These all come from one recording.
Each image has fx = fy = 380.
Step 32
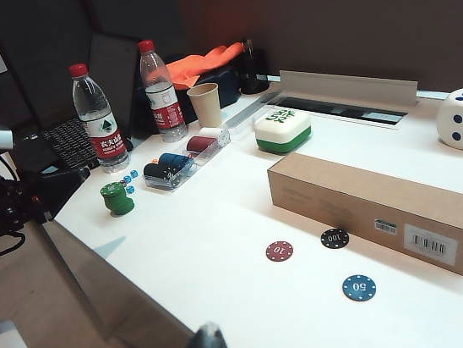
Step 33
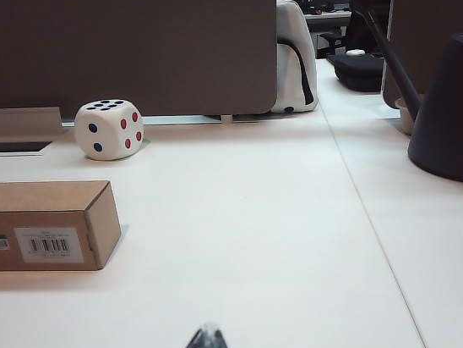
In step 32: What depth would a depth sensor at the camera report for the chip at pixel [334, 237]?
approximately 53.3 centimetres
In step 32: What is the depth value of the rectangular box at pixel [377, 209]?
approximately 48.1 centimetres
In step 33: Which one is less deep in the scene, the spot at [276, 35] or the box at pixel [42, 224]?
the box at pixel [42, 224]
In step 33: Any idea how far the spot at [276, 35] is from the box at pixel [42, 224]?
approximately 51.7 centimetres
